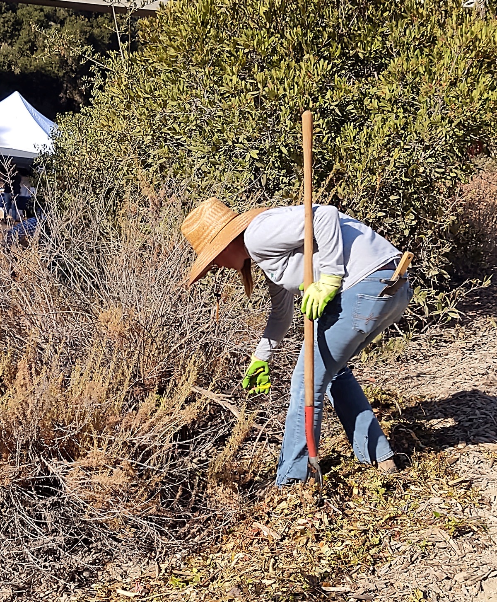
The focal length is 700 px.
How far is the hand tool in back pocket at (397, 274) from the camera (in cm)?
285.0
